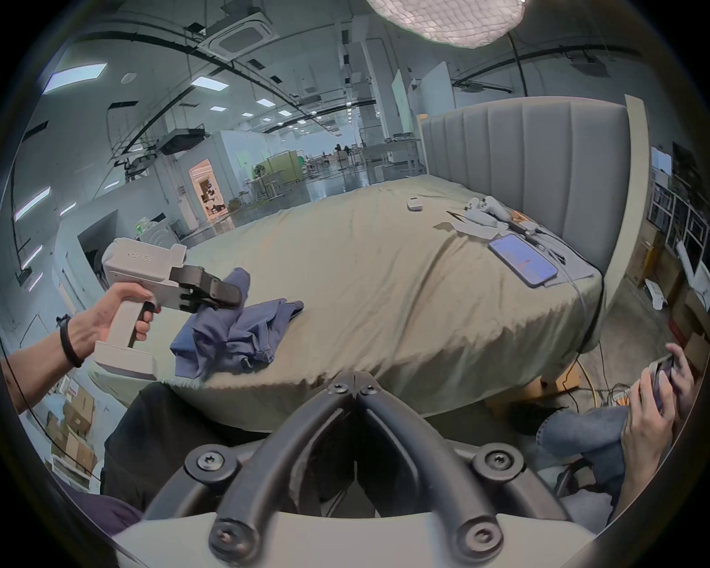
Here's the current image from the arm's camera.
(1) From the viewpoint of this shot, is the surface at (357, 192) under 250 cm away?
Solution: Yes
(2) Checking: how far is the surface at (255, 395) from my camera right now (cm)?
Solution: Maybe 27.0 cm.
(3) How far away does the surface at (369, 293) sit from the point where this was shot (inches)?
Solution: Roughly 14.7 in.
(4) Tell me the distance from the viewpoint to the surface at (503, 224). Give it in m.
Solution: 0.453 m or so.
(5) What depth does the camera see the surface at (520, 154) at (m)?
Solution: The camera is 0.390 m from the surface at (520, 154).
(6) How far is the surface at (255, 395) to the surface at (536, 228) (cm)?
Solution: Looks like 68.6 cm.
